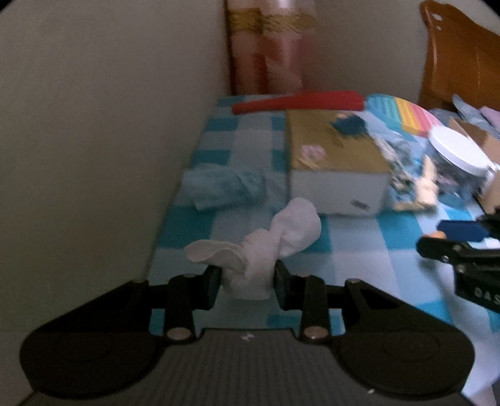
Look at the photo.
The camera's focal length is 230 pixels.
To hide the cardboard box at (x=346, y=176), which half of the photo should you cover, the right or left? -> Right
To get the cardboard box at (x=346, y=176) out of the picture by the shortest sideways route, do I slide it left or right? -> Right
